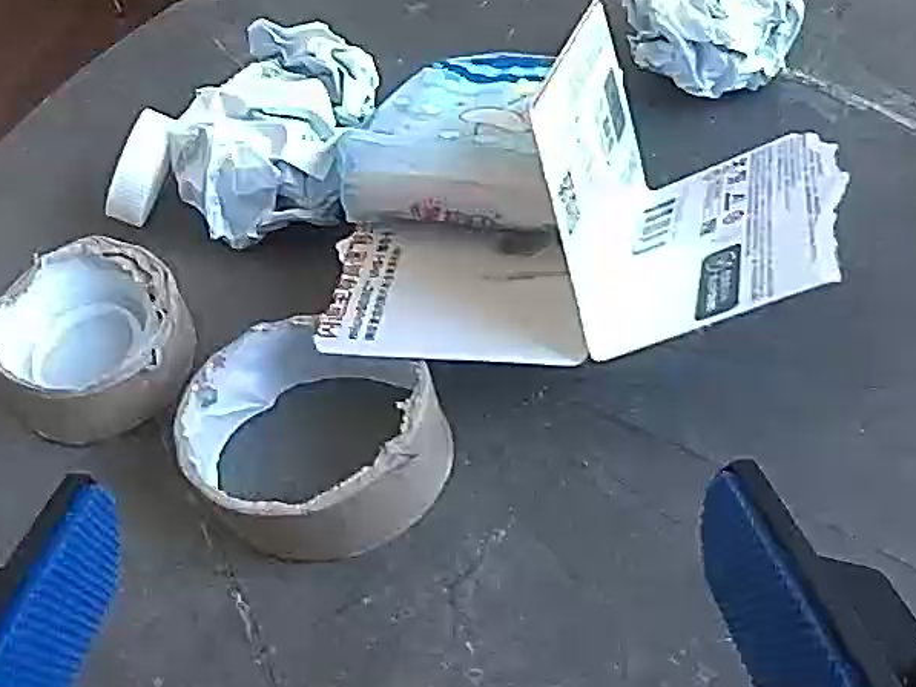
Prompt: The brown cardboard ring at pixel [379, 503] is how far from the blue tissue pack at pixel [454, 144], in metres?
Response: 0.078m

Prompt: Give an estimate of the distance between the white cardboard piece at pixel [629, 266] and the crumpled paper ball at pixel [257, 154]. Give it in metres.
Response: 0.091m

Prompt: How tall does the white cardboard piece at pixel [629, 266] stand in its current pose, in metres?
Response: 0.050m

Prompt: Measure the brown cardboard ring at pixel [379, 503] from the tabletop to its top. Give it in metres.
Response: 0.016m

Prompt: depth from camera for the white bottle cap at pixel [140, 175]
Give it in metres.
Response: 0.235m

